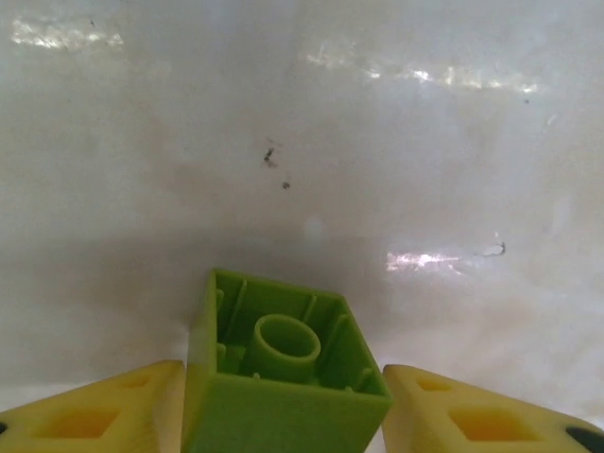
Depth comparison between the spot at pixel (396, 317) and the lime green lego at (282, 393): which is farther? spot at pixel (396, 317)
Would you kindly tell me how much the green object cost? I'm sorry, but I can't tell its price from a photo.
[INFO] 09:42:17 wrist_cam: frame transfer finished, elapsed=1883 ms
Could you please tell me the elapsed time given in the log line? 1883 ms
Can you tell if the spot at pixel (522, 100) is more than 4 cm away from the camera? yes
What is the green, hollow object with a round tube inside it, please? It looks like a toy building brick, with its open underside showing.
Taking depth into account, what's the distance between the spot at pixel (522, 100) and the lime green lego at (282, 393) in cm? Digits only. 7.3
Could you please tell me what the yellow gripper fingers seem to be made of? Plastic, by the look of it
Work out how far the spot at pixel (212, 406) is from the camera's viewpoint. Use cm. Digits only. 6.3
